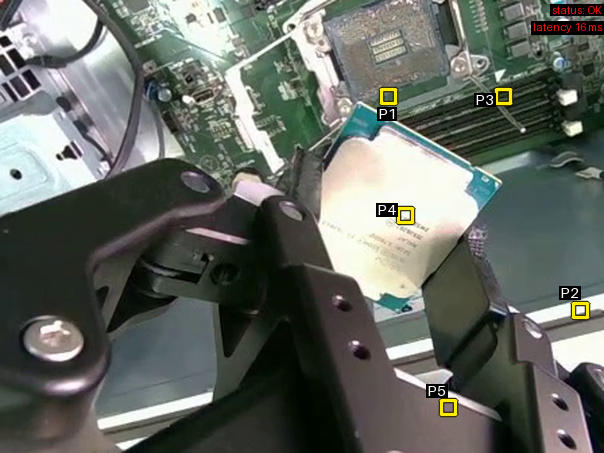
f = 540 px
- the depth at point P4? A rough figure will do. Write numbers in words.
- One hundred forty-six millimetres.
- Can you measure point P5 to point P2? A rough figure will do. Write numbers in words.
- One hundred forty-eight millimetres.
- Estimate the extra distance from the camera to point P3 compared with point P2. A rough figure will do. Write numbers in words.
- One hundred four millimetres.
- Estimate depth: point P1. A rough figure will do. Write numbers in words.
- Three hundred seventeen millimetres.
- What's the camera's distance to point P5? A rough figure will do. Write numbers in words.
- Eighty-six millimetres.
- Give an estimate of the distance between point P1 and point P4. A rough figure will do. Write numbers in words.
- One hundred eighty-eight millimetres.
